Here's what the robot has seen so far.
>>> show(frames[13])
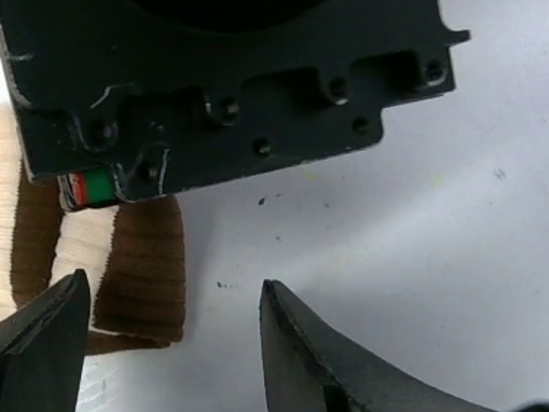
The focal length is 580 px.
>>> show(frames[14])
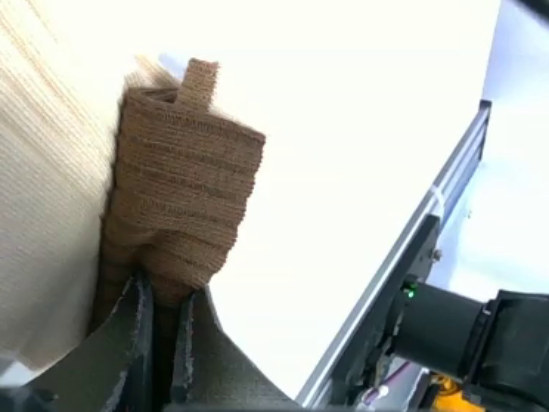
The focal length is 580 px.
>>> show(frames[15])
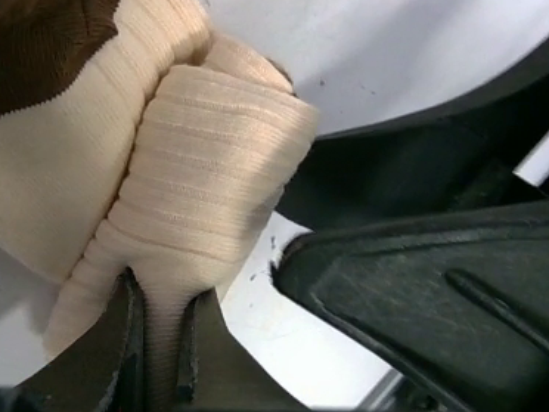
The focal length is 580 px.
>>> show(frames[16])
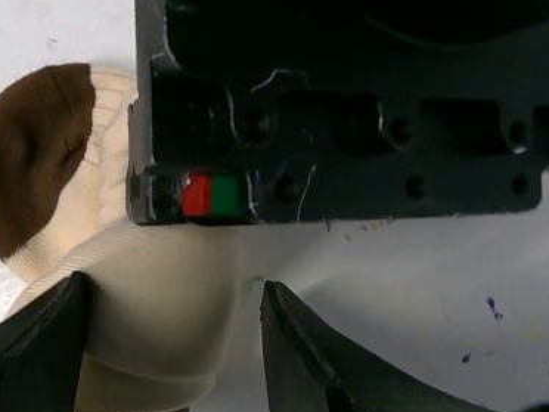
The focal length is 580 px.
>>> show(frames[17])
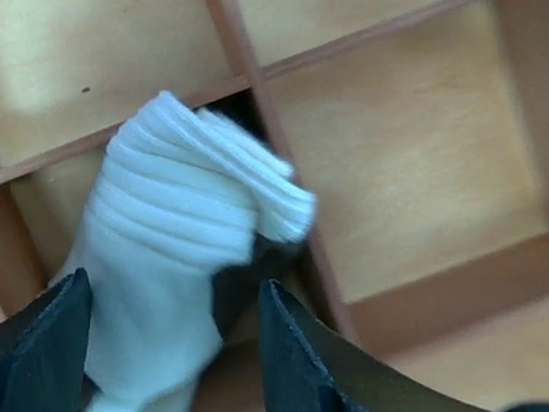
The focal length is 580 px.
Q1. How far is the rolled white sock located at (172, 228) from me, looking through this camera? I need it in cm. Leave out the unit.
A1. 14.5

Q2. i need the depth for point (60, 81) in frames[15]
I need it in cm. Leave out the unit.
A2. 12.4

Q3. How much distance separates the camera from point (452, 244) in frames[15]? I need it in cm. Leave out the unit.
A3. 12.1

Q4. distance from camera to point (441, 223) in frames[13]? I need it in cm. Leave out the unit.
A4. 20.0

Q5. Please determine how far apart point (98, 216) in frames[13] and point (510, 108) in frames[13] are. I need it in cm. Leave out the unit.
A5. 14.4

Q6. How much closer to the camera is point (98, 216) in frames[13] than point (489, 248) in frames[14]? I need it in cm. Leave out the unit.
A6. 58.7

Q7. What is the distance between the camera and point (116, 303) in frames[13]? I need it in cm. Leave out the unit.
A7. 16.6

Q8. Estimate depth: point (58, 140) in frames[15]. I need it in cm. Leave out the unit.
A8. 12.5

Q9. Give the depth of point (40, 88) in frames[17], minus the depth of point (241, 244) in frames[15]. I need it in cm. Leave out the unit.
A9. 4.3

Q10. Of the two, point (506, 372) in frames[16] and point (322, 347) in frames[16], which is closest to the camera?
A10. point (322, 347) in frames[16]

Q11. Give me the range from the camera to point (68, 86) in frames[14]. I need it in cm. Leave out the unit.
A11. 11.4

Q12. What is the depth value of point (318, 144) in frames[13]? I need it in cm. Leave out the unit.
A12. 10.1

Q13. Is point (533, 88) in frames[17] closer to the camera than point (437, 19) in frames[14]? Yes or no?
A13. yes

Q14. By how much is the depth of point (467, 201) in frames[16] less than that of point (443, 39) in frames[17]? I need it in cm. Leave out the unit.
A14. 10.9

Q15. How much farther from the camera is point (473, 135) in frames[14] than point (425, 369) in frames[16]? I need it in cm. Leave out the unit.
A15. 44.2

